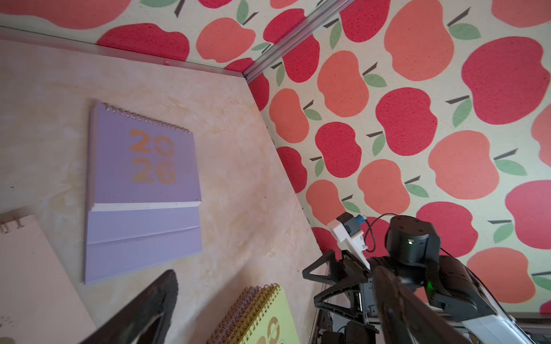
### How far does the camera sit from the spot at pixel (x=204, y=76)? [cm] Number only.
48.8

### I'm trying to tell which is farther from the camera, the spot at pixel (x=361, y=33) or the spot at pixel (x=351, y=172).
spot at pixel (x=351, y=172)

### I want to know how far the spot at pixel (x=126, y=218) is from the camera. [cm] Number only.
26.4

### Identify the one closer to the camera: the spot at pixel (x=312, y=64) or the spot at pixel (x=149, y=164).
spot at pixel (x=149, y=164)

### I'd like the distance from the camera to the spot at pixel (x=271, y=84). [cm] Number only.
70.7

### How far is it from the spot at pixel (x=361, y=33) over to the spot at pixel (x=149, y=164)? [cm] Number only.
62.6

### In three-dimensional space, how far apart are the spot at pixel (x=271, y=84) and the spot at pixel (x=126, y=218)? [cm] Number only.
60.1

